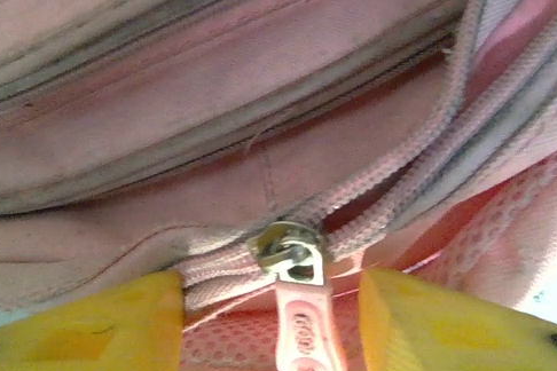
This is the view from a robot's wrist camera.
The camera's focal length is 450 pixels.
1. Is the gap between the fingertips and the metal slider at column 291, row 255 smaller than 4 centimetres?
Yes.
